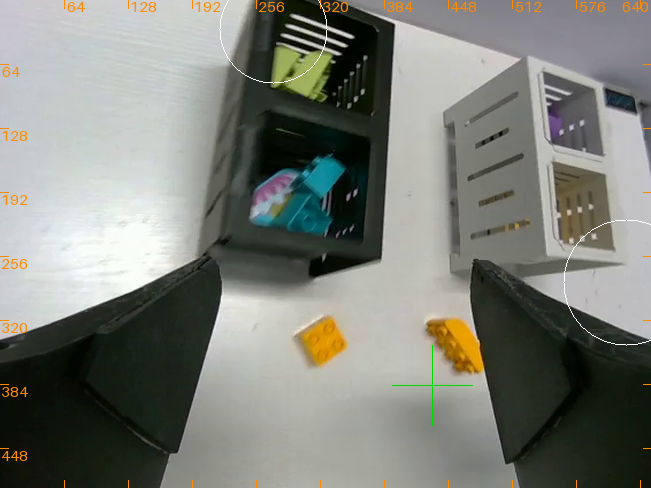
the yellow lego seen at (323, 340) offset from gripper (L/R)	Left by 2.6 centimetres
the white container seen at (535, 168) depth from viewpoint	39.5 centimetres
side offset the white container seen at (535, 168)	Right by 15.8 centimetres
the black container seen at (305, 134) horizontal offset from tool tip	Left by 3.4 centimetres
